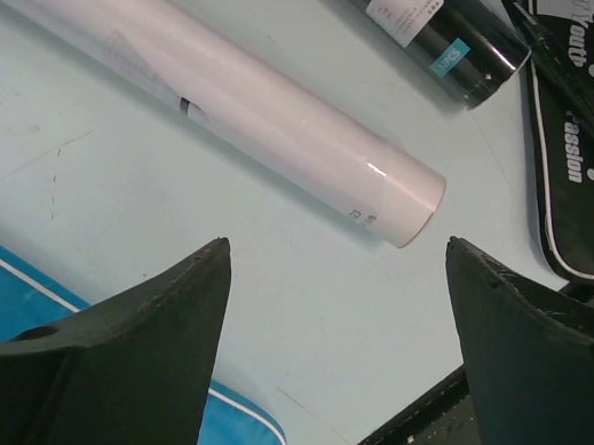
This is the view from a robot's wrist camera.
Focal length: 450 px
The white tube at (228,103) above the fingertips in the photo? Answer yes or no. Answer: yes
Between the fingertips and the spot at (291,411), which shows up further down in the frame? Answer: the spot at (291,411)
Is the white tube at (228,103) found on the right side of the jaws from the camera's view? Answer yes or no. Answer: no
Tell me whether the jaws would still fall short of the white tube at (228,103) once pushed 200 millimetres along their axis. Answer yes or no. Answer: no
